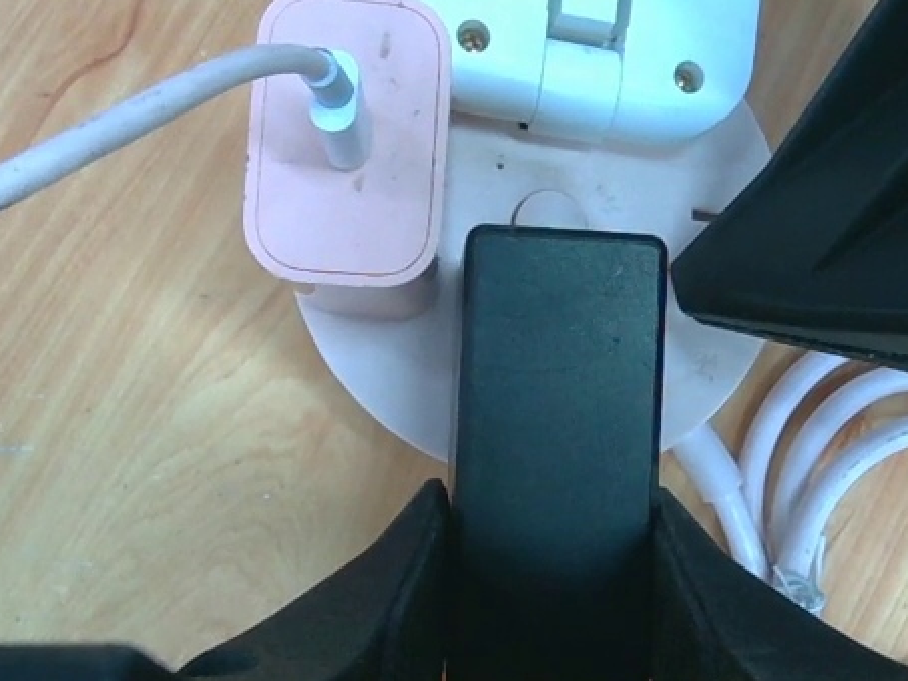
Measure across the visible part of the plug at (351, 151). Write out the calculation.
Actual size ≈ 2.7 cm
Opposite edges: (250, 144), (444, 159)
Apparent size = √((444 - 250)² + (159 - 144)²) = 195 px
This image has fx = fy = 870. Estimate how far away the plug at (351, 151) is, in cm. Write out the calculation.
Depth = focal length · actual size / apparent size = 870 · 2.7 / 195 = 12.0 cm
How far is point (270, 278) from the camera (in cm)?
18.7
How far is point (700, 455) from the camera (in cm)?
19.0
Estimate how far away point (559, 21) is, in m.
0.151
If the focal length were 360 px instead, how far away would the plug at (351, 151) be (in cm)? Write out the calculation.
Depth = focal length · actual size / apparent size = 360 · 2.7 / 195 = 5.0 cm
